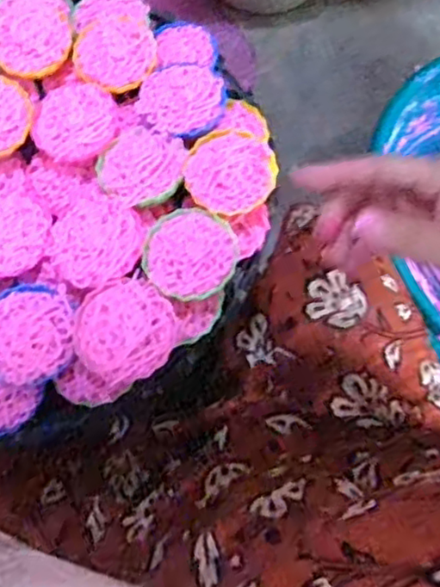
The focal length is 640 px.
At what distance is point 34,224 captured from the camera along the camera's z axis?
1.389 ft

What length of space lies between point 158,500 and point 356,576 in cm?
29.0

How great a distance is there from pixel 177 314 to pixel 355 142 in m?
0.595

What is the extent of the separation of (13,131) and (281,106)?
572mm

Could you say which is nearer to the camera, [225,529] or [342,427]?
[225,529]

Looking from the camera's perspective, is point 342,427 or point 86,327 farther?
point 342,427

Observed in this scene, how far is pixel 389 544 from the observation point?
13.33 inches

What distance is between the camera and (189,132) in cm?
43.5

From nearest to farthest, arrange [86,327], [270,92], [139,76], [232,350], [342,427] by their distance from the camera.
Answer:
[86,327], [139,76], [342,427], [232,350], [270,92]

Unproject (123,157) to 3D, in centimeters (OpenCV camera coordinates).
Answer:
(-6.7, -9.4, 42.8)

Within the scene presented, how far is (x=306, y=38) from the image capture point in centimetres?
94.1

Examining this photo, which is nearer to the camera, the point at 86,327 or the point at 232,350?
the point at 86,327

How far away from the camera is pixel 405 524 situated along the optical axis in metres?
0.348

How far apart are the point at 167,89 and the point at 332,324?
0.898ft

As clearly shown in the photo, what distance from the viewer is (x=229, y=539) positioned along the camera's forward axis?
17.70 inches

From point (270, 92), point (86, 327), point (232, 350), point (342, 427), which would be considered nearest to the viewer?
point (86, 327)

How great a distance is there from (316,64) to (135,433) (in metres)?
0.598

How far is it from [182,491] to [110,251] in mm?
262

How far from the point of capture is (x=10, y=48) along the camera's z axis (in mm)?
446

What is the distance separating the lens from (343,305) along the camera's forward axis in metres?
0.604

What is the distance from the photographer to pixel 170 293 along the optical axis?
16.03 inches

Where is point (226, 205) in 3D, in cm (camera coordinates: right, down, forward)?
(0.4, -6.0, 42.3)

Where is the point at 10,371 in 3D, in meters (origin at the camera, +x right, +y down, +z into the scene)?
(-0.123, 0.042, 0.389)
